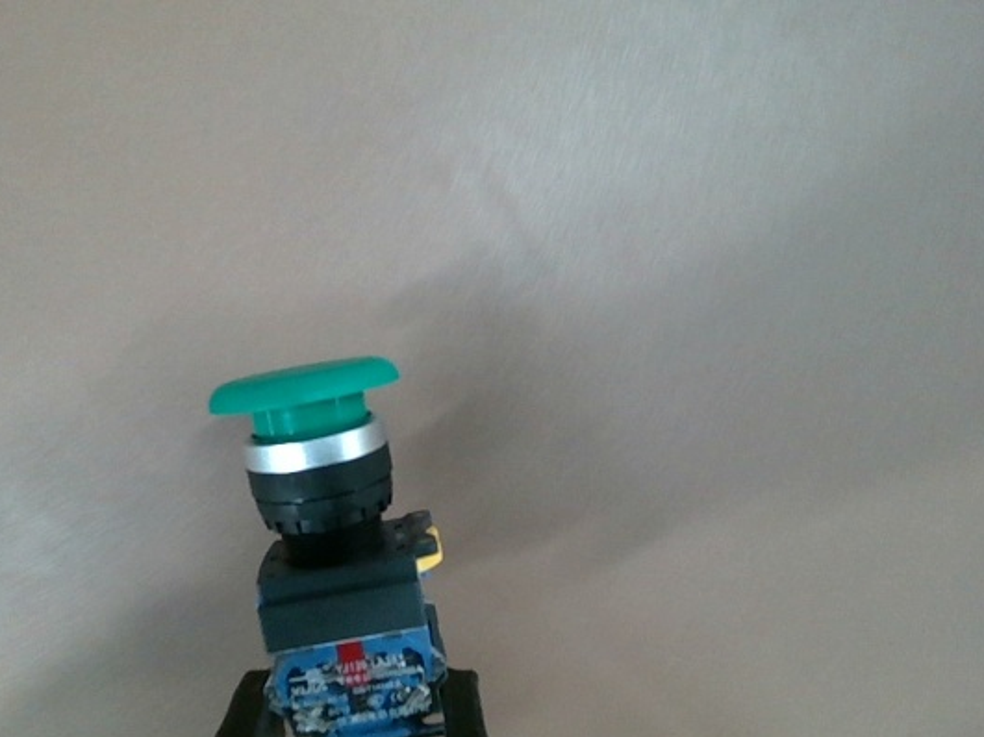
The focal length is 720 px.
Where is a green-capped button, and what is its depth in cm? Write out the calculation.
Pixel: (304, 402)
Opposite edges: (300, 367), (312, 437)
Size in the image = √((312 − 300)² + (437 − 367)²) = 71 px
Real size ≈ 1.4 cm
Depth = focal length × real size ÷ size in the image = 720 × 1.4 ÷ 71 = 14.2 cm
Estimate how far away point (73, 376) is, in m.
0.208
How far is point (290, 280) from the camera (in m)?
0.200
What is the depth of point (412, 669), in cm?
14.5
